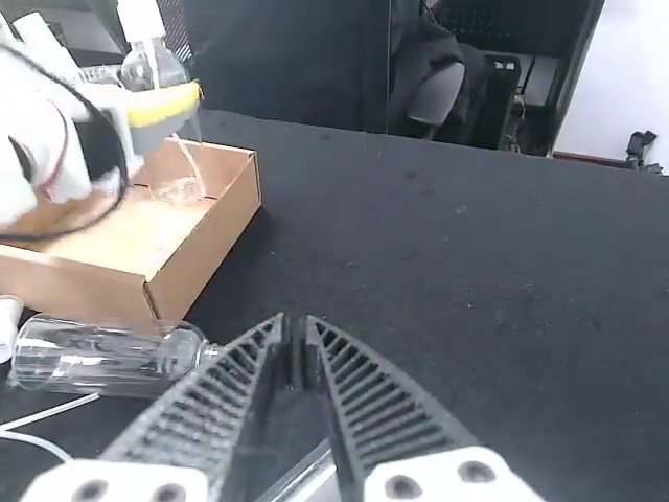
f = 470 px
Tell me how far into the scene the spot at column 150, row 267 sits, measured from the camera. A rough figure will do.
33 cm, roughly.
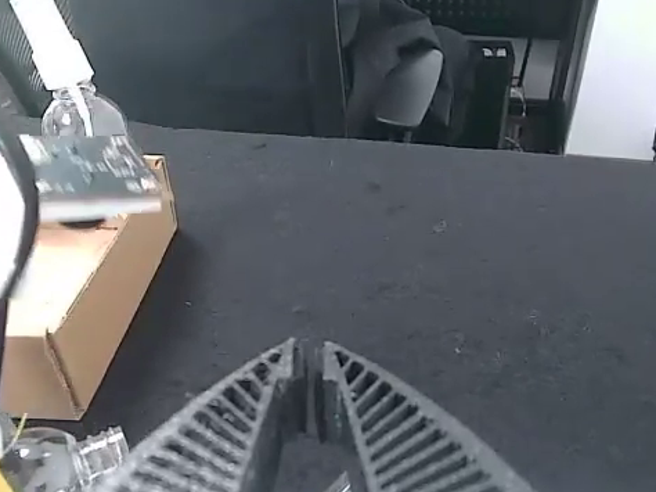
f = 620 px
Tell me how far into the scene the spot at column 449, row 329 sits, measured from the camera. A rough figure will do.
30 cm, roughly.
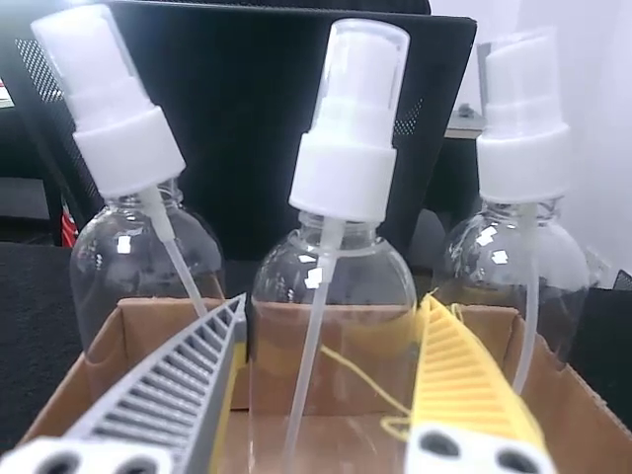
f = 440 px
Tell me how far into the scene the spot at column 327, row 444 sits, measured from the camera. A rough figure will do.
13 cm, roughly.
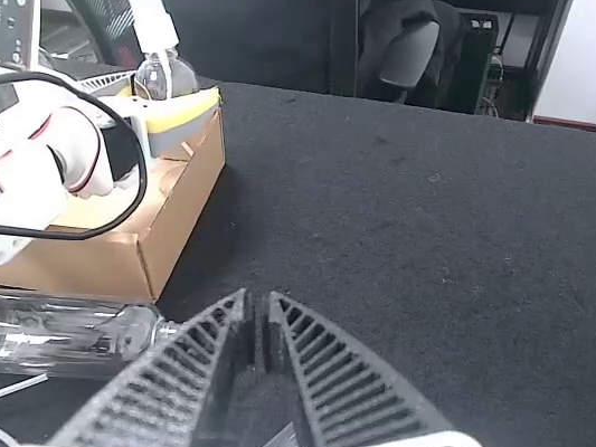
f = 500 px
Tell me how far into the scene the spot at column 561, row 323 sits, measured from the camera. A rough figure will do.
27 cm, roughly.
